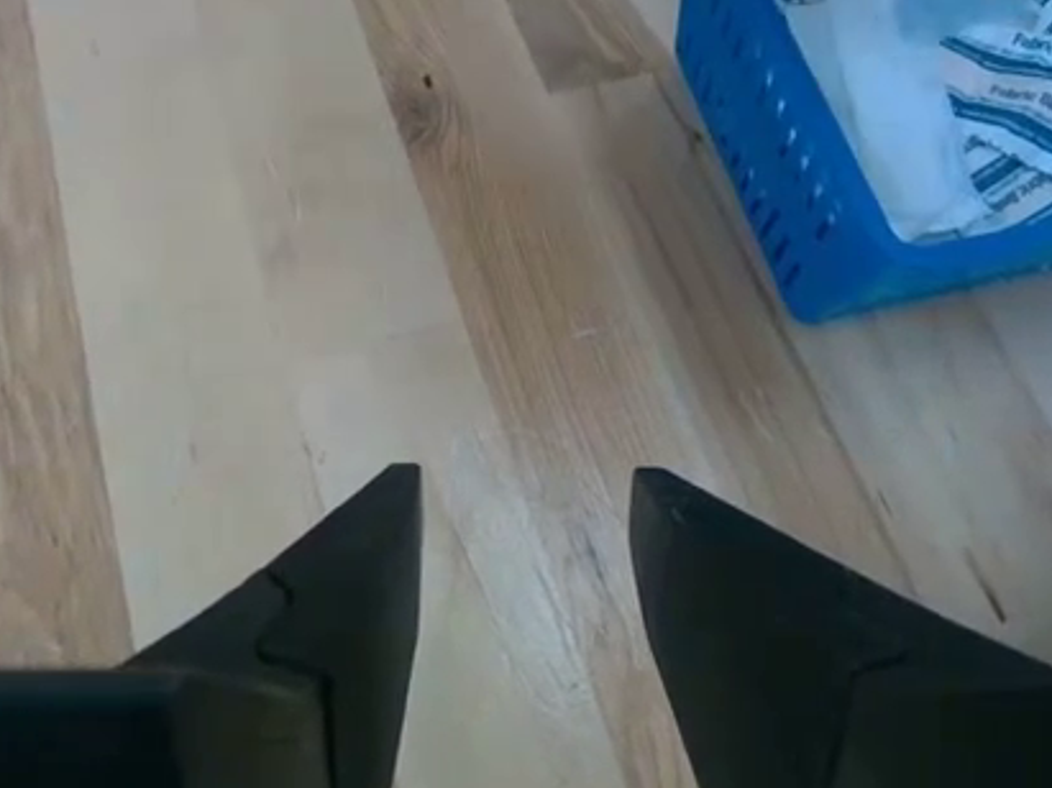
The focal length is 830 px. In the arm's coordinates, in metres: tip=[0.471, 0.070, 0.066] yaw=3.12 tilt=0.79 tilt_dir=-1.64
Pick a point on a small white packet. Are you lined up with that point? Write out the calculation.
Small white packet: pixel (1043, 93)
Spot straight below the gripper: (484, 586)
Gap right in the picture: about 0.134 m
Gap up in the picture: about 0.112 m
Picture right, in the arm's axes = (cos(yaw), sin(yaw)) = (cos(3.12), sin(3.12)) = (-1.000, 0.022)
Picture up, in the arm's axes = (-sin(yaw), cos(yaw)) = (-0.022, -1.000)
Move = gap right * picture right + gap up * picture up = 0.134 * (-1.000, 0.022) + 0.112 * (-0.022, -1.000) = (-0.136, -0.109) m
Target = tip + move = (0.471, 0.070) + (-0.136, -0.109) = (0.335, -0.039) m
Distance to move = sqrt((-0.136)^2 + (-0.109)^2) = 0.174 m
Lined up (within 0.02 m)? 0.174 >= 0.02, so no
